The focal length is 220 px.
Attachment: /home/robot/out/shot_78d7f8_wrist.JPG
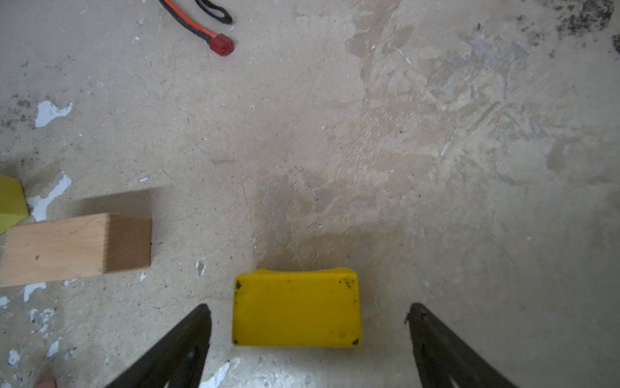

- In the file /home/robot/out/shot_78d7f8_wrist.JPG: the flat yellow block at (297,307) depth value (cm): 9.8
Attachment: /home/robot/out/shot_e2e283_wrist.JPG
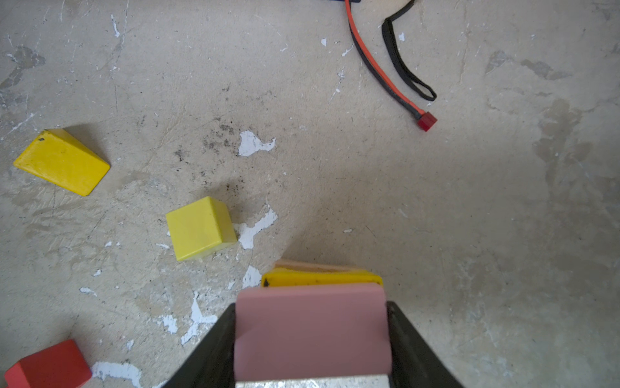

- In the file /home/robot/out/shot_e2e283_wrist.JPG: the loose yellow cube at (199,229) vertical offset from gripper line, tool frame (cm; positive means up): 0.6
